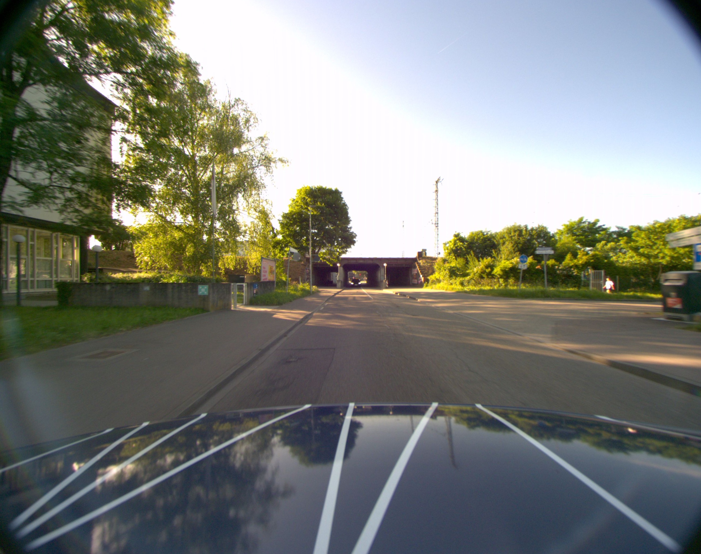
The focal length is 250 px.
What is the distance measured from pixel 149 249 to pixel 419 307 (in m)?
19.7

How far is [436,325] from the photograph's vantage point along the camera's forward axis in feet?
29.9

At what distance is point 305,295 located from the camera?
20391 millimetres

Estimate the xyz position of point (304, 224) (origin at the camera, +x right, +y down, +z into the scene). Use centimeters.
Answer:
(-485, -554, 2496)

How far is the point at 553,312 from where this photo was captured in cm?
1130

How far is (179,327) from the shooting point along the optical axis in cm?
786

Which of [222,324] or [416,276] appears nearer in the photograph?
[222,324]

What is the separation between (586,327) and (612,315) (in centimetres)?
338

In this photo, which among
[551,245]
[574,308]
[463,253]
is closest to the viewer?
[574,308]

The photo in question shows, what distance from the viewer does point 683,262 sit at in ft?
71.1

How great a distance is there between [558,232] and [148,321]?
184ft

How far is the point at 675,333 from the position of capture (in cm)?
691

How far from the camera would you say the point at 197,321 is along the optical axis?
8.79m

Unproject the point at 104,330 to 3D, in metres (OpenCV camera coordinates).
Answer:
(-6.31, 1.29, 6.27)

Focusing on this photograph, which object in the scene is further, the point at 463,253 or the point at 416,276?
the point at 416,276

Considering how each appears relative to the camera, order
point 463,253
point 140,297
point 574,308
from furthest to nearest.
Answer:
point 463,253
point 574,308
point 140,297

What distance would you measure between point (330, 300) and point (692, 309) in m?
16.3

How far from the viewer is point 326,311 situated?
1259 centimetres

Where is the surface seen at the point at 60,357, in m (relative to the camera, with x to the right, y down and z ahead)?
(-5.84, 1.55, 4.92)

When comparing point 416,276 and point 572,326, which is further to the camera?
point 416,276

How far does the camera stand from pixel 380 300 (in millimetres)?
18418

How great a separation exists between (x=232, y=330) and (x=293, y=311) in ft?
15.9

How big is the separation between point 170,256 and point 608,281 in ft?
124
